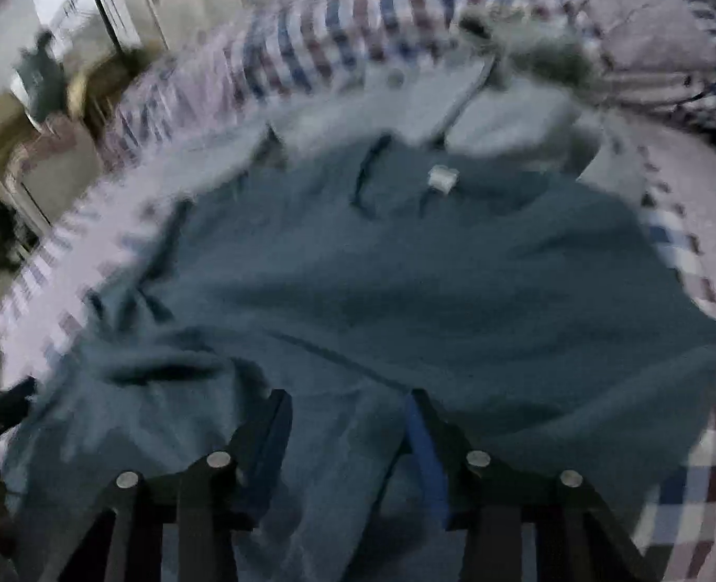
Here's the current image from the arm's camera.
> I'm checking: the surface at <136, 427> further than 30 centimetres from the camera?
no
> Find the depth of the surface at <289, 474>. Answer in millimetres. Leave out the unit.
147
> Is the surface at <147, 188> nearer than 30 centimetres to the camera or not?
no
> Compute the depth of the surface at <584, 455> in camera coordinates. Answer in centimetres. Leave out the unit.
10.6
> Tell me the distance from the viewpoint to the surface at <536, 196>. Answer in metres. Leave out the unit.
0.184
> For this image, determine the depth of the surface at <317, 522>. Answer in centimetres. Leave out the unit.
12.6
